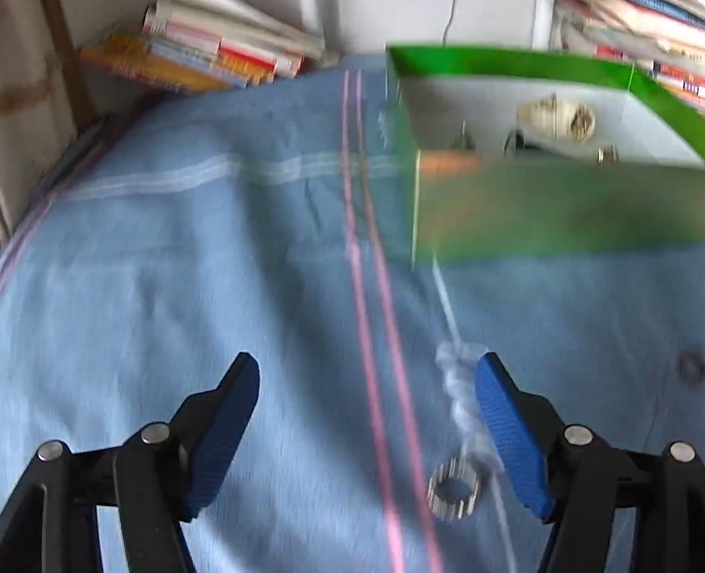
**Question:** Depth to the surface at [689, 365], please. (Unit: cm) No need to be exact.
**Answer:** 16

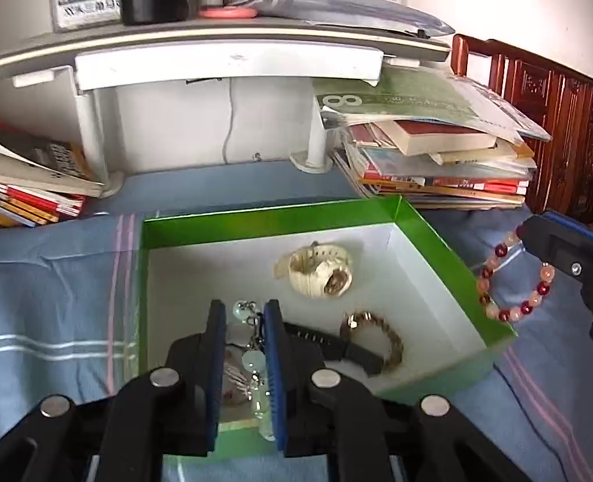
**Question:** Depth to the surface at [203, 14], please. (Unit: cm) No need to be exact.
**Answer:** 29

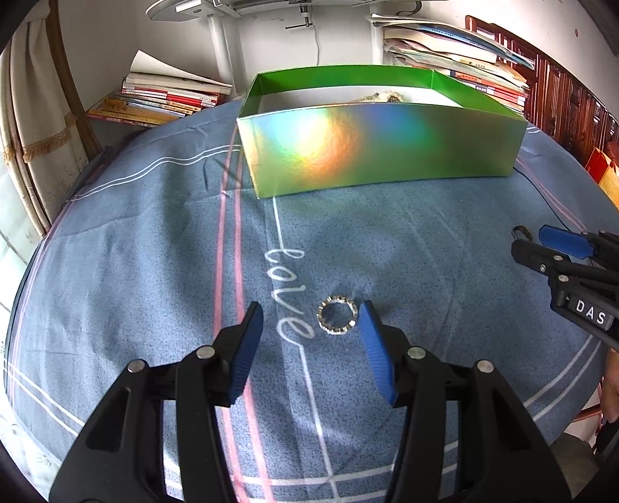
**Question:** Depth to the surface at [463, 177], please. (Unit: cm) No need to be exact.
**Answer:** 20

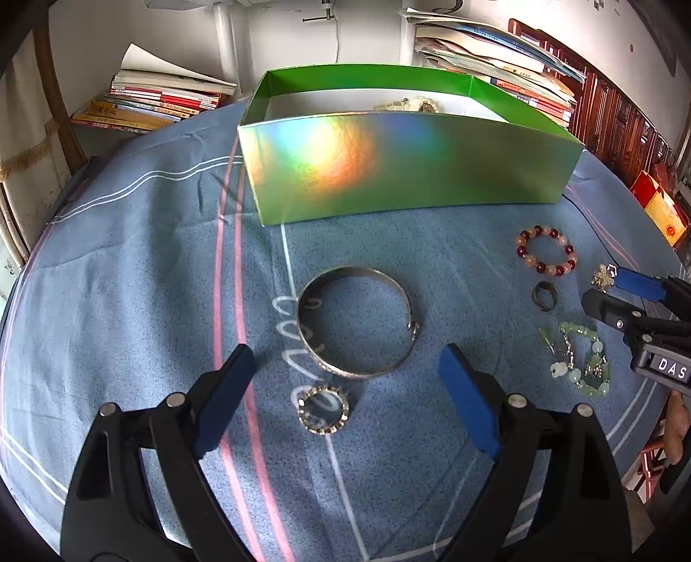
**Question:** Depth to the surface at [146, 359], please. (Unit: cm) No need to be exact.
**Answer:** 11

